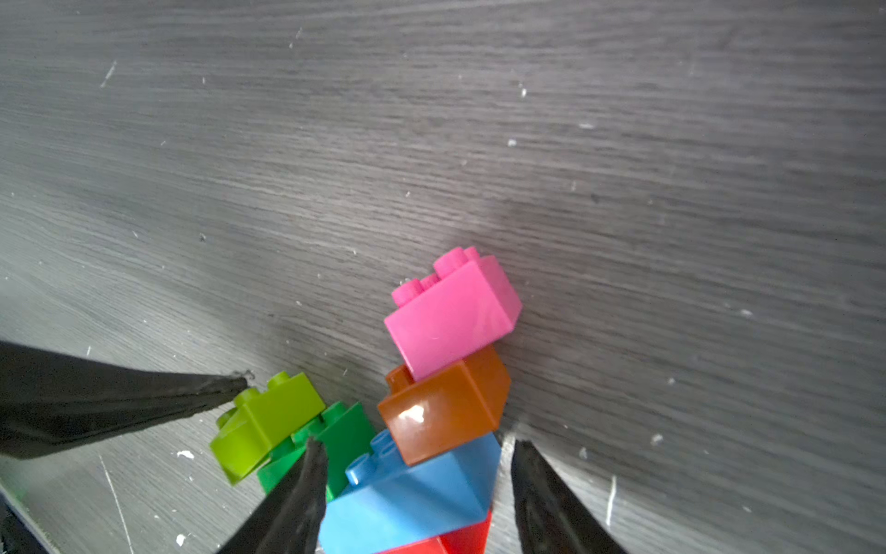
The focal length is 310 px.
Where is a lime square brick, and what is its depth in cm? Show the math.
Pixel: (266, 416)
Endpoints: (238, 394), (280, 442)
Size in pixels = √((280 − 238)² + (442 − 394)²) = 64 px
Physical size ≈ 2.4 cm
Depth = focal length × physical size / size in pixels = 310 × 2.4 / 64 = 11.6 cm
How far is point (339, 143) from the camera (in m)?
0.126
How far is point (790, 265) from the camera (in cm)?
7.8
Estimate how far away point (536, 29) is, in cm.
9.5
